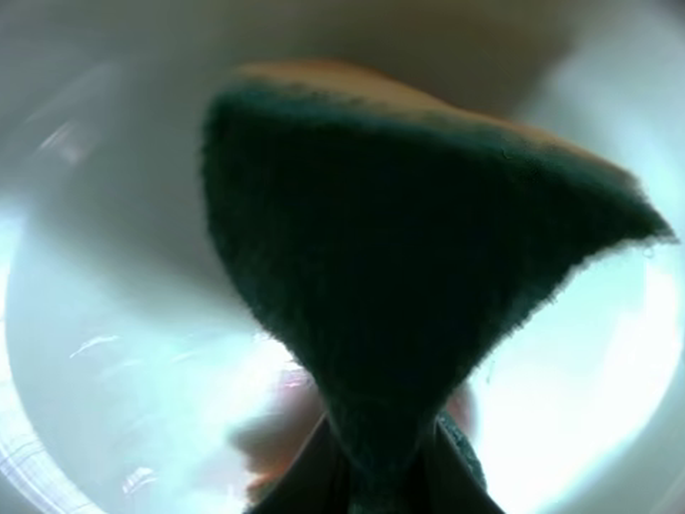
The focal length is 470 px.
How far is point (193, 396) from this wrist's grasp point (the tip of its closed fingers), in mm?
46

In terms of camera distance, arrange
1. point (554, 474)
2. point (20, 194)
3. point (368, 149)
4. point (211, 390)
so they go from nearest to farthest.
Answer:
point (368, 149), point (20, 194), point (211, 390), point (554, 474)

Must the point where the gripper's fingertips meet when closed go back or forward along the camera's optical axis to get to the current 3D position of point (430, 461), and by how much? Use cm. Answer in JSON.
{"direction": "back", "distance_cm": 2.9}

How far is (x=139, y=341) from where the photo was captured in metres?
0.106

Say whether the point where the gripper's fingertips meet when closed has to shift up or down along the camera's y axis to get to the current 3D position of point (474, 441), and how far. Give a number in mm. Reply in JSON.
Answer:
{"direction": "down", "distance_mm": 20}

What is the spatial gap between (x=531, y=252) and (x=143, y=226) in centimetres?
7.1

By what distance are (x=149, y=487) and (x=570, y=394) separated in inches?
4.64

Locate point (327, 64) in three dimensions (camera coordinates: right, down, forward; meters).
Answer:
(-0.002, -0.034, 0.081)

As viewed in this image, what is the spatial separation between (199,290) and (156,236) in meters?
0.015

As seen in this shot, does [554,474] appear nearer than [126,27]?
No

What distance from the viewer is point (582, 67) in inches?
3.41

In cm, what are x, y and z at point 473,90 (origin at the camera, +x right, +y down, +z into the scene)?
(2.5, -3.2, 8.6)

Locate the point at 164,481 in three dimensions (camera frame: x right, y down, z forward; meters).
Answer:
(-0.047, 0.059, 0.126)

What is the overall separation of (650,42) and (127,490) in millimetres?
162

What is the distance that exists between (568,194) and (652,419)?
0.380 feet

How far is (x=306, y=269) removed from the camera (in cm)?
6.5

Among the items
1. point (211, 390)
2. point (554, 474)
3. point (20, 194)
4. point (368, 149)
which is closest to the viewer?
point (368, 149)

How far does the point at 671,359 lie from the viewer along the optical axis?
125 millimetres

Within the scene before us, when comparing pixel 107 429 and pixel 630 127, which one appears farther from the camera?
pixel 107 429

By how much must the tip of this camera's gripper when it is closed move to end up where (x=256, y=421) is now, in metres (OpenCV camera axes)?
(-0.028, 0.008, 0.024)

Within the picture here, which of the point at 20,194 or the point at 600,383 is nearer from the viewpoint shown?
the point at 20,194

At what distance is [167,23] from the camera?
7.8 cm

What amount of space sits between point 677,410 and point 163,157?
15.8cm

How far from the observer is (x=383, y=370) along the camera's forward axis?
0.067 m

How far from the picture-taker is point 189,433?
0.119 meters

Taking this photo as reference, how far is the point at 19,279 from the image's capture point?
3.78 inches

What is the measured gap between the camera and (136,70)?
3.19 inches
